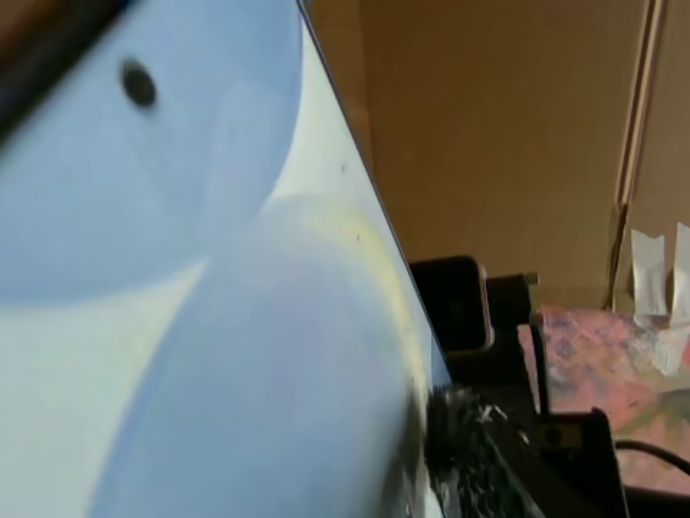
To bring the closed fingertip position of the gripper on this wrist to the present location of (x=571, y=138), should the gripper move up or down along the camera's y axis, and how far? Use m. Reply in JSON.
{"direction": "up", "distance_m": 0.238}

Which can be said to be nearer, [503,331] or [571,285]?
[503,331]

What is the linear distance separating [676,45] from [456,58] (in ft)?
1.05

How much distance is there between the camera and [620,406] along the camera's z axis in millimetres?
1017

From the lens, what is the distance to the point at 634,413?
101.2cm

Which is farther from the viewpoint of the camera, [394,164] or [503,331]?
[394,164]

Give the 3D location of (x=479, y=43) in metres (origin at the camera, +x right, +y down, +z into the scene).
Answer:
(0.221, -0.353, 0.758)

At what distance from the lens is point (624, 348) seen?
94.4 centimetres

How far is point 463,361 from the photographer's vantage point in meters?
0.20

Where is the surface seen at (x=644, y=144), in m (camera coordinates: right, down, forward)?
(0.490, -0.187, 0.745)

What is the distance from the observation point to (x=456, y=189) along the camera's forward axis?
2.909ft

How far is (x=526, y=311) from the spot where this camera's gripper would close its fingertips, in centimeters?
12.7

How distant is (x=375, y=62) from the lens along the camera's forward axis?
2.704ft

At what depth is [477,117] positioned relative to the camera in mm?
814

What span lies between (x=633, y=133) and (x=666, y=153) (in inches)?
2.47

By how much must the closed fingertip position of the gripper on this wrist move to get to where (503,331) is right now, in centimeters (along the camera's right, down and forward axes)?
(6.6, -0.3, 10.3)

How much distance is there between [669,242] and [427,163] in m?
0.45

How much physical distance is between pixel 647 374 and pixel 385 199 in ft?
2.18

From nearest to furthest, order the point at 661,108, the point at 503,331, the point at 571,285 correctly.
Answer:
the point at 503,331, the point at 661,108, the point at 571,285

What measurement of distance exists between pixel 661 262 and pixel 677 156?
0.20m

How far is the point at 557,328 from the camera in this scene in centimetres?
97.5

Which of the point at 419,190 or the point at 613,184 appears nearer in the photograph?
the point at 613,184

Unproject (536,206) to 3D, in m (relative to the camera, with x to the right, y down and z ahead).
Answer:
(0.355, -0.097, 0.853)

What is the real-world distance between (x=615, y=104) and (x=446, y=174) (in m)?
0.30

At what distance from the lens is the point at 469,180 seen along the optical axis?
0.87 metres

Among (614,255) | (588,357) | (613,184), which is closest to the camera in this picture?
(613,184)
